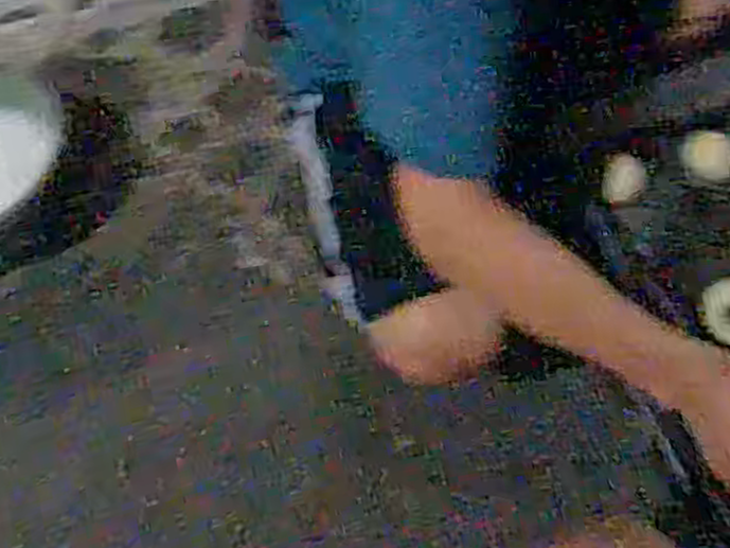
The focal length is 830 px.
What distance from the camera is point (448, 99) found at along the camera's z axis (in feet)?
2.394

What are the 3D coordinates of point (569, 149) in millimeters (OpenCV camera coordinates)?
(222, -135, 876)

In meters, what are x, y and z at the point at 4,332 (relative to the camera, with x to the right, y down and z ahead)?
(-0.336, 0.051, 0.830)

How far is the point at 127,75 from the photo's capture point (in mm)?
1167

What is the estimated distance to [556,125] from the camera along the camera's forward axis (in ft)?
2.894

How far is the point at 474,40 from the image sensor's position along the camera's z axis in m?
0.778

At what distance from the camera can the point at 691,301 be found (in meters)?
0.757

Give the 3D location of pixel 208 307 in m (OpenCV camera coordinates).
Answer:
(-0.150, 0.030, 0.841)

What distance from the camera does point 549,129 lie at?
88.5cm

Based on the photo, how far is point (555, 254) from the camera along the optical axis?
660 mm

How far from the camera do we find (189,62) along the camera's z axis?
1189 millimetres

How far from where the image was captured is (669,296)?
773 mm
